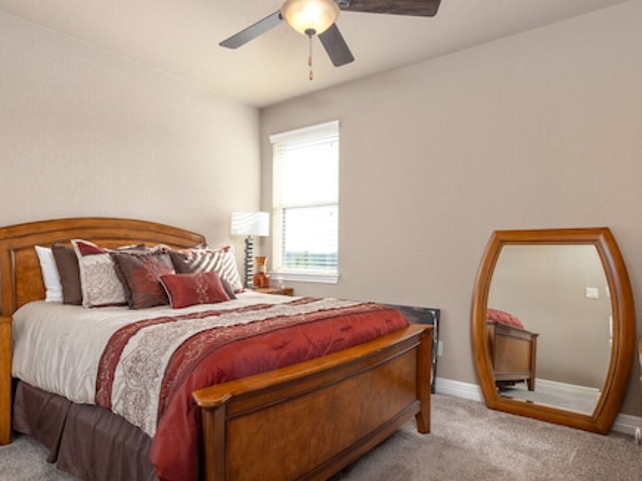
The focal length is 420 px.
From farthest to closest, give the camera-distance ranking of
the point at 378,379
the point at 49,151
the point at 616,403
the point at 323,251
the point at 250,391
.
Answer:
the point at 323,251 → the point at 49,151 → the point at 616,403 → the point at 378,379 → the point at 250,391

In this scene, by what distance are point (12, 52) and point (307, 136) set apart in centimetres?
254

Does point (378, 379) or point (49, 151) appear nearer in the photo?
point (378, 379)

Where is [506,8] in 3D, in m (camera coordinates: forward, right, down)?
(2.92, 1.24, -1.54)

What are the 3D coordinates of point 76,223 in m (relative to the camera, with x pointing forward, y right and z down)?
(3.23, -1.90, -0.13)

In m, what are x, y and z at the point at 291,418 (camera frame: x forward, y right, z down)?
(1.72, -0.12, 0.74)

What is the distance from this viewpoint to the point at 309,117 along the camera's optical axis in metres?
4.44

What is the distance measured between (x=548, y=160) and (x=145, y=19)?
3.04m

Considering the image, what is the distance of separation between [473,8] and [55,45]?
9.96ft

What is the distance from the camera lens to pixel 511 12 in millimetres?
2975

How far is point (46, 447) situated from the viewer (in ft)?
7.74

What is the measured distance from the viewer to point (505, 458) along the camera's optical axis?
2358mm

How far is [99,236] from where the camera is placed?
3.36 metres

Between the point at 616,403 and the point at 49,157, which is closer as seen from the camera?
the point at 616,403

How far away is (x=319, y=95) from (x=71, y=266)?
2.80 metres

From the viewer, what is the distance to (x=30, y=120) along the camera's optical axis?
3063 mm

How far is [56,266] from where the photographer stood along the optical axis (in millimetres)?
2887

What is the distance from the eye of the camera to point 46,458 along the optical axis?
227 cm

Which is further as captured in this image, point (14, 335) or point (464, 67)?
point (464, 67)

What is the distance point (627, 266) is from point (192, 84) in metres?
3.92

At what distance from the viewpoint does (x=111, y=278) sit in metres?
2.82

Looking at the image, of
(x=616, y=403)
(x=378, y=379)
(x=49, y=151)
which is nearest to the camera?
(x=378, y=379)

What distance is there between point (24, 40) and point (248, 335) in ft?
9.46
